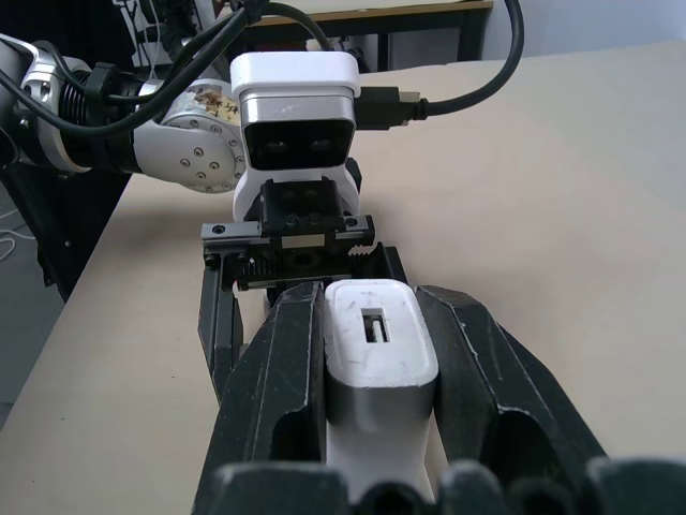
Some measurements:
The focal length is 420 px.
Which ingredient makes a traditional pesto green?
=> Fresh basil
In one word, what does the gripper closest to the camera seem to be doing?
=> Holding
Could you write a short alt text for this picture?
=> Two robot grippers face each other over a pale tabletop, with a small white item between the nearer one's black jaws.
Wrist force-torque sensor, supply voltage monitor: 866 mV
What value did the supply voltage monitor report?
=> 866 mV
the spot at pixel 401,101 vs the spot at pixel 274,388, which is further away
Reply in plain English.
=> The spot at pixel 401,101 lies farther out.
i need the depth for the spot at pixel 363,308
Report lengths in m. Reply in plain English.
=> About 0.094 metres.
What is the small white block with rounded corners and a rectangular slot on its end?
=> It looks like a white USB charger.
